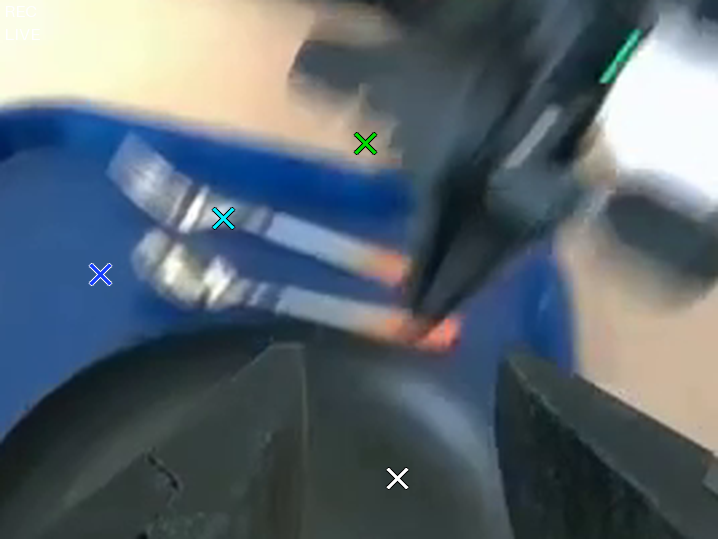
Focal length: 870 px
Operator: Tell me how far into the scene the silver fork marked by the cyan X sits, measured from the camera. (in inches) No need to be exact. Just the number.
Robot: 21
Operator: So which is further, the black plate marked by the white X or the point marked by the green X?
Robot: point marked by the green X
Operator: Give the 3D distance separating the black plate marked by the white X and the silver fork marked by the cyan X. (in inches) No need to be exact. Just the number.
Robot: 8
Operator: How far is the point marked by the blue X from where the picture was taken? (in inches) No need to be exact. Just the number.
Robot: 20
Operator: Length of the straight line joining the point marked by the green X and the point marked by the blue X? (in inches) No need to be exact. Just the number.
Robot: 9
